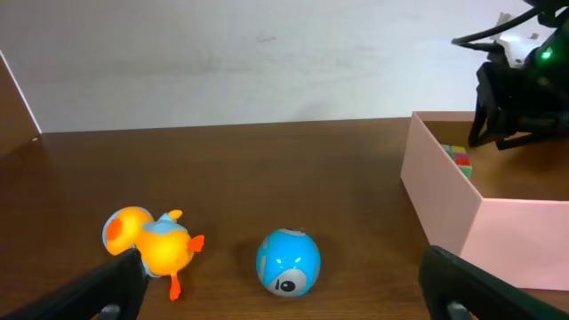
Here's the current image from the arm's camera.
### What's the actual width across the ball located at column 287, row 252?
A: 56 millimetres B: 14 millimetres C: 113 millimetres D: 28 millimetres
A

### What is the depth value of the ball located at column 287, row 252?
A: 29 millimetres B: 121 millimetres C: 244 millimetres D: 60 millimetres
C

